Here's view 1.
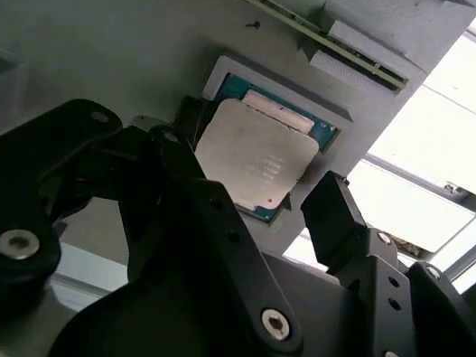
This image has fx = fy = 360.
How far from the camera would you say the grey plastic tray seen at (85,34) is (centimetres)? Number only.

13.3

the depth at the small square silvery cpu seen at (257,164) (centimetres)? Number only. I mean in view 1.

14.4

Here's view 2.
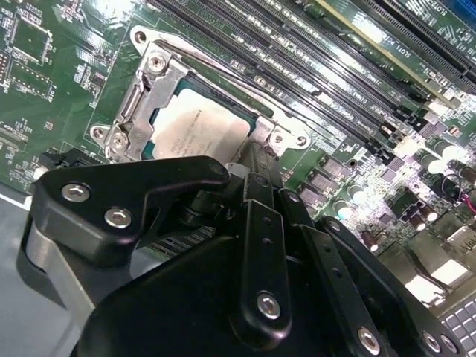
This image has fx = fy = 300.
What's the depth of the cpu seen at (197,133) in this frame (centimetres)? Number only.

15.1

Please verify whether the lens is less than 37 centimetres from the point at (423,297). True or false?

true

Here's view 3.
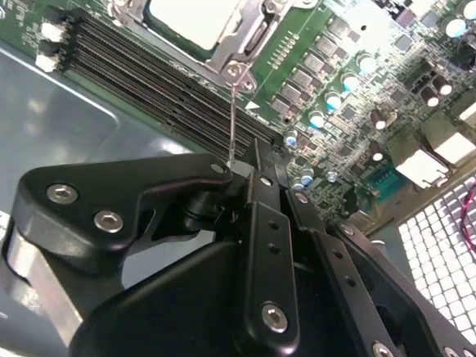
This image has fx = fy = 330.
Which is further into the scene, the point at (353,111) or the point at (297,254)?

point at (353,111)

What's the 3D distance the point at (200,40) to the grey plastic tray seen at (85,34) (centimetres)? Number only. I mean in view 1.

4.4

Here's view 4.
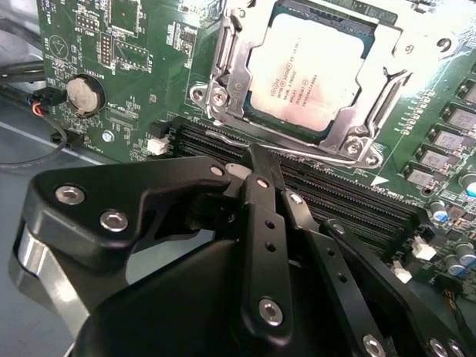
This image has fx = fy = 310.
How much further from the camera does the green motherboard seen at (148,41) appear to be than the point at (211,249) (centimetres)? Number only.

6.9

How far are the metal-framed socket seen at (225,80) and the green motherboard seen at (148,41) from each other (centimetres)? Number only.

4.5

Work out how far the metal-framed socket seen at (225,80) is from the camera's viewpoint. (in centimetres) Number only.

14.7

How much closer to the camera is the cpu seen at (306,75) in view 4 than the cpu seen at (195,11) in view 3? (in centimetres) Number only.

3.2

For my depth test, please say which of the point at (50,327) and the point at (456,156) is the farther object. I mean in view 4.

point at (456,156)

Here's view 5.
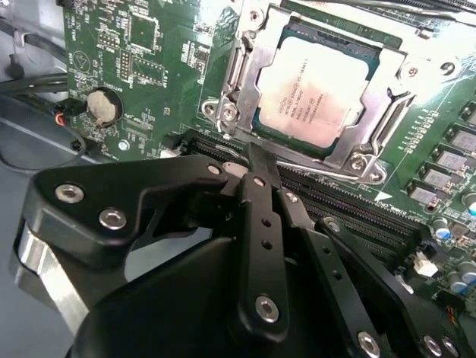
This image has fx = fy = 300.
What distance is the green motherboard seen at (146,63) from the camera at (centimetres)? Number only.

16.5

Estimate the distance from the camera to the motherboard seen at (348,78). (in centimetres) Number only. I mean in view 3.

17.4

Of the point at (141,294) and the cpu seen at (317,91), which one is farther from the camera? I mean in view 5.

cpu seen at (317,91)

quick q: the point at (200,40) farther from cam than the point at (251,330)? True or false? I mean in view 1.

true

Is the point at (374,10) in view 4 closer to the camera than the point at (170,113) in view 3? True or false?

true

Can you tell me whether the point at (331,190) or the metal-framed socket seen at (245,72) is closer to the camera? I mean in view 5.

metal-framed socket seen at (245,72)

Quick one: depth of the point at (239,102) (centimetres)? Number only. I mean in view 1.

13.0

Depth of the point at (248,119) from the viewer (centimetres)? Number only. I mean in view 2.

14.8

